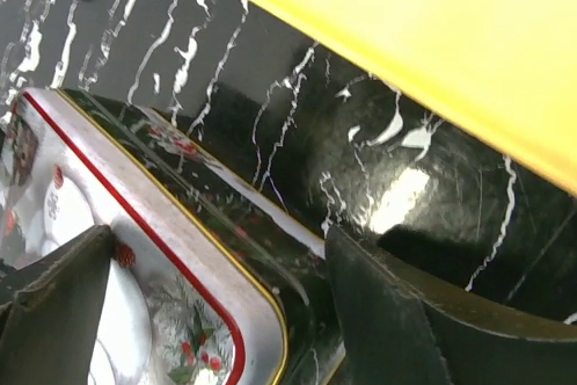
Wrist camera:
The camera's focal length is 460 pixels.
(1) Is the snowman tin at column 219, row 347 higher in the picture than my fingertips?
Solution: No.
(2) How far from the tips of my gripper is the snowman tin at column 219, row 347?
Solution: I'd put it at 4.0 cm.
